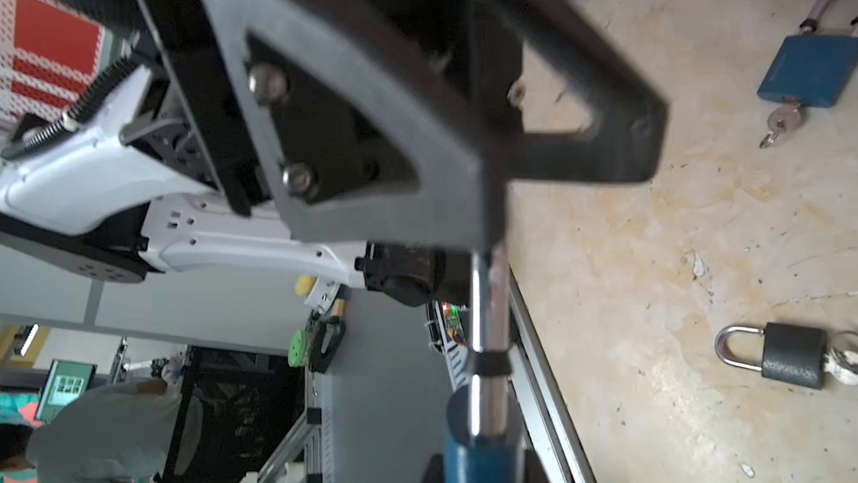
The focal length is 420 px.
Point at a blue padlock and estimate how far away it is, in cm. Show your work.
Location: (816, 60)
Endpoints: (783, 42), (848, 78)
Size in pixels = sqrt((848 - 783)**2 + (78 - 42)**2) = 74 px
Real size ~ 4.7 cm
Depth = focal length * real size / size in pixels = 420 * 4.7 / 74 = 26.7 cm
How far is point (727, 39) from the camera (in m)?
0.334
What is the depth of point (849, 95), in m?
0.259
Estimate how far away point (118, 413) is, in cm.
196.1
